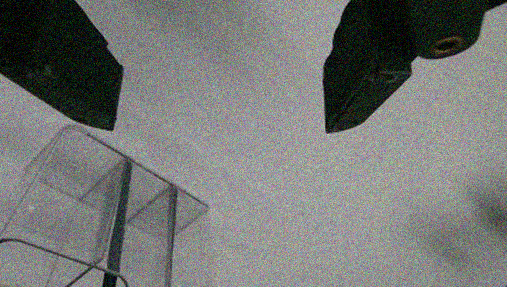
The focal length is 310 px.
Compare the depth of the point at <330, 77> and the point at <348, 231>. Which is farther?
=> the point at <348, 231>
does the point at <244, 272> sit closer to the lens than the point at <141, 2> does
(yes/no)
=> no
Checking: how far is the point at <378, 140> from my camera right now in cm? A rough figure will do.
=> 25 cm
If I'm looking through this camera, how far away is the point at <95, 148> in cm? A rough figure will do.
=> 20 cm
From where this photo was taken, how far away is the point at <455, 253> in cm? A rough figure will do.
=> 40 cm
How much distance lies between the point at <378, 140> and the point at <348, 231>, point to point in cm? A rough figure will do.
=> 12 cm
